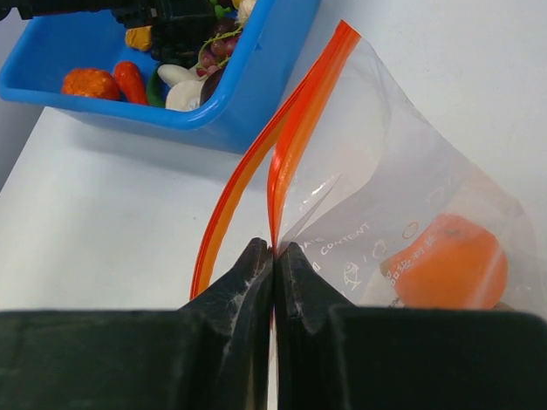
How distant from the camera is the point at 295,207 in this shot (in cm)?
13.7

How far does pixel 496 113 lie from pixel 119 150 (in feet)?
1.58

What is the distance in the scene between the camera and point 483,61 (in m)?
0.37

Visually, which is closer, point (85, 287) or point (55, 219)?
point (85, 287)

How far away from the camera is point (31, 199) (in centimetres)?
59.7

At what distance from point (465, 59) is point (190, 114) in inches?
11.21

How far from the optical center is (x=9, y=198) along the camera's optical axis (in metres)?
0.63

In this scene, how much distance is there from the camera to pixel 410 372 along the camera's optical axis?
3.1 cm

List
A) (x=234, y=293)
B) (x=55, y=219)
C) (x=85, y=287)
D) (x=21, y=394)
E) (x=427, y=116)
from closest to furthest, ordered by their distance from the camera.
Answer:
(x=21, y=394), (x=234, y=293), (x=427, y=116), (x=85, y=287), (x=55, y=219)

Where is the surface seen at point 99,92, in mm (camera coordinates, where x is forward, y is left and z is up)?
(529, 244, 158)

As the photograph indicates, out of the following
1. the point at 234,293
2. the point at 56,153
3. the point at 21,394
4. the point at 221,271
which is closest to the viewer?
the point at 21,394

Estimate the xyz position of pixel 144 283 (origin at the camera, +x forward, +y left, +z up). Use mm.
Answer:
(446, 152, -93)

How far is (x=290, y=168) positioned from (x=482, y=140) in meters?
0.29

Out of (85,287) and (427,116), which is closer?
(427,116)

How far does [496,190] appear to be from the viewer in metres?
0.32

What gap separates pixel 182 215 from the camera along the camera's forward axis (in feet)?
1.51

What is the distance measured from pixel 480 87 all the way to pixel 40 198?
2.032ft

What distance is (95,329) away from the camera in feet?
0.11

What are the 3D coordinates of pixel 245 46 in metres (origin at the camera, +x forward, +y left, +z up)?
(0.335, 0.025, 0.141)

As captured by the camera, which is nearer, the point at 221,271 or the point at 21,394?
the point at 21,394

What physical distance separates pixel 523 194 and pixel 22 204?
68.0 cm

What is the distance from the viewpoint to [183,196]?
0.47 m

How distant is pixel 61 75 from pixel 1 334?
615 mm
